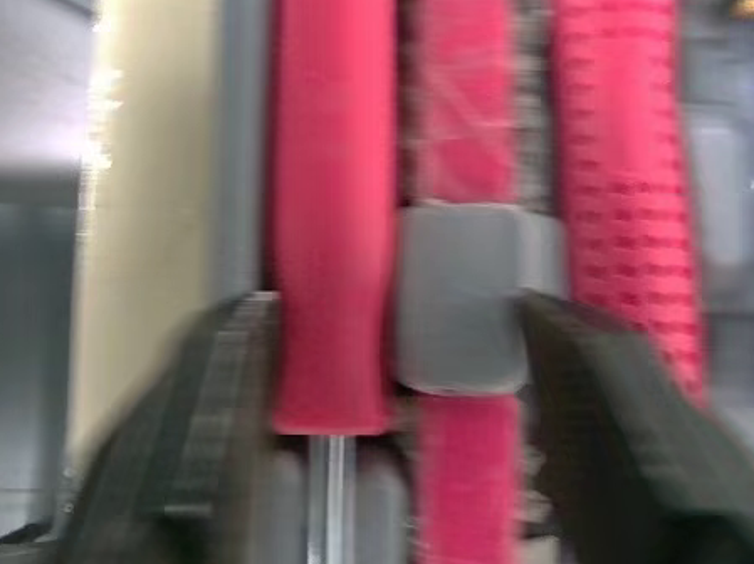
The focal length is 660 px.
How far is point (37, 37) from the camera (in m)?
0.26
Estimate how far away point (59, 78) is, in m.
0.26
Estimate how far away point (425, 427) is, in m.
0.11
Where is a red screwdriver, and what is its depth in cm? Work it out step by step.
Location: (329, 175)
Endpoints: (281, 299), (387, 299)
Apparent size = 387 - 281 = 106 px
True size ≈ 1.7 cm
Distance from the camera = focal length × true size / apparent size = 660 × 1.7 / 106 = 10.6 cm
